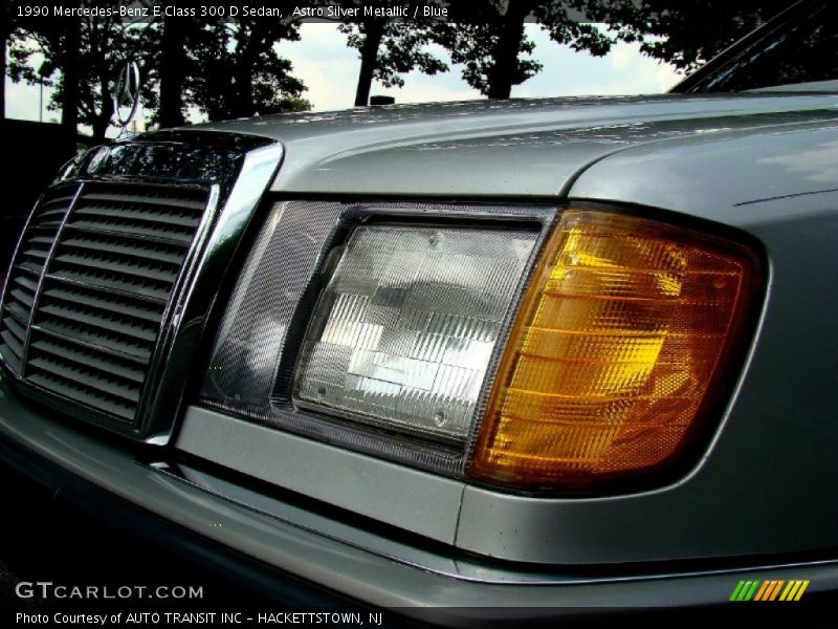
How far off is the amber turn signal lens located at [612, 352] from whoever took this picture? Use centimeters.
That's 90.2cm.
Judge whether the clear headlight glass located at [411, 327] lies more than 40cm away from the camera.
Yes.
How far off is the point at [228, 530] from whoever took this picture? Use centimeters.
95.3cm, roughly.
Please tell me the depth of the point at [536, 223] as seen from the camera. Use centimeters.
I'd estimate 93.5cm.
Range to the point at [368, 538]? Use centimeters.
92.8cm or so.
